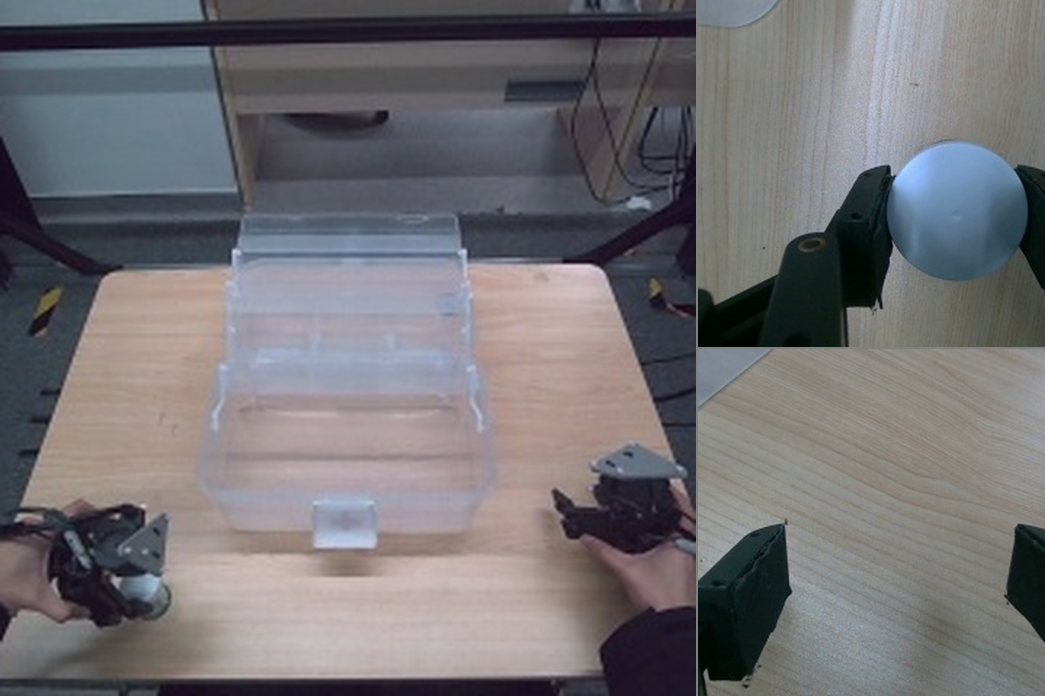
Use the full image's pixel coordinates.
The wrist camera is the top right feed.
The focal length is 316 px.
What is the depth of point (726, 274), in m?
0.154
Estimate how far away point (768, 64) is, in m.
0.140
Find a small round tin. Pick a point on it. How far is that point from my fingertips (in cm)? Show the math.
Where the fingertips would meet: pixel (947, 194), depth ~ 11.4 cm
Small round tin: pixel (957, 222), depth ~ 8.6 cm
Forward = object depth - fingertip depth = 8.6 - 11.4 = -2.8 cm
Right of the fingertips ~ 0.0 cm
Down from the fingertips ~ 0.6 cm
Distance = sqrt(forward**2 + right**2 + down**2) = sqrt((-2.8)**2 + 0.0**2 + 0.6**2) = 2.9 cm
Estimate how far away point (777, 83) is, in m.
0.141
